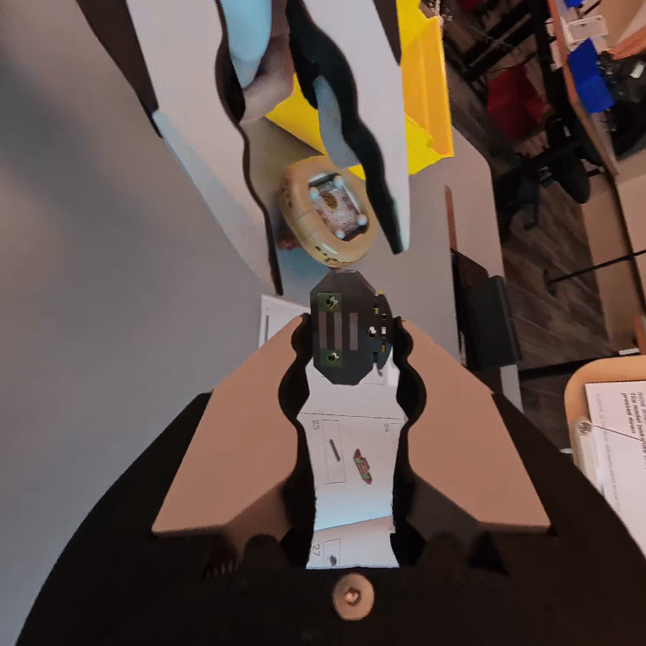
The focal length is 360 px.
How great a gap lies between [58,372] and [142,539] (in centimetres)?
19.9

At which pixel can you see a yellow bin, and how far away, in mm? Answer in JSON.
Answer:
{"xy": [421, 63], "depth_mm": 456}

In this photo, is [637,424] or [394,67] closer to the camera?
[394,67]

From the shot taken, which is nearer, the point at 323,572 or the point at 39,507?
the point at 323,572

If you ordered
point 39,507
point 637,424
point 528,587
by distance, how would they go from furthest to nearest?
1. point 637,424
2. point 39,507
3. point 528,587

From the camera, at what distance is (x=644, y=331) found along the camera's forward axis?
123.2 cm

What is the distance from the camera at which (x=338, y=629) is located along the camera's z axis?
0.144 ft

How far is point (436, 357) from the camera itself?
0.340 feet

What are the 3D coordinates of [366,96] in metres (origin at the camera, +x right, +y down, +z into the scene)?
(0.017, -0.078, 0.131)

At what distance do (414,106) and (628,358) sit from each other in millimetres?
384

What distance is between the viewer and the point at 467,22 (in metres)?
3.130

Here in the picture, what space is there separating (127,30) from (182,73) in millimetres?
17

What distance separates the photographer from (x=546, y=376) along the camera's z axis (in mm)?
1761

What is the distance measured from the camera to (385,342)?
14.2 centimetres

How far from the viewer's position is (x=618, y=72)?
1552 mm

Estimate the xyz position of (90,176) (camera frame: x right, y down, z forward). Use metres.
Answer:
(-0.152, -0.094, 0.265)

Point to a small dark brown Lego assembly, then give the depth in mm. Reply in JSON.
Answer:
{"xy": [339, 340], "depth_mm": 145}

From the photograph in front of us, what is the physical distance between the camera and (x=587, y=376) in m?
0.364

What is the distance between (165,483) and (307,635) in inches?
1.63

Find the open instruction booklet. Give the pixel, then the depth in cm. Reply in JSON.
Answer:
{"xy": [348, 453], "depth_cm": 31.6}
